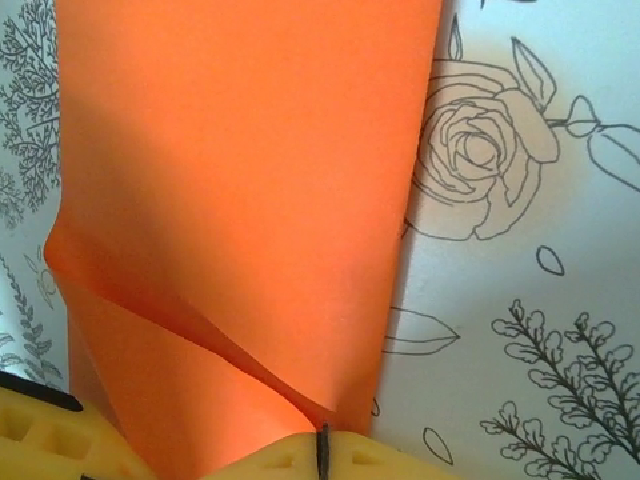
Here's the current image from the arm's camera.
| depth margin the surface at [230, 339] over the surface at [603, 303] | 3.7 cm |
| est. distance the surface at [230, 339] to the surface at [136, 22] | 6.6 cm |
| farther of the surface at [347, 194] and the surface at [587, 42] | The surface at [347, 194] |
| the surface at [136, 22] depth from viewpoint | 10.3 cm |
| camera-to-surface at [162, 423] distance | 11.9 cm |
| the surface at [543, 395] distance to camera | 7.5 cm |
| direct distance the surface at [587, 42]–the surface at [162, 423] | 11.1 cm |
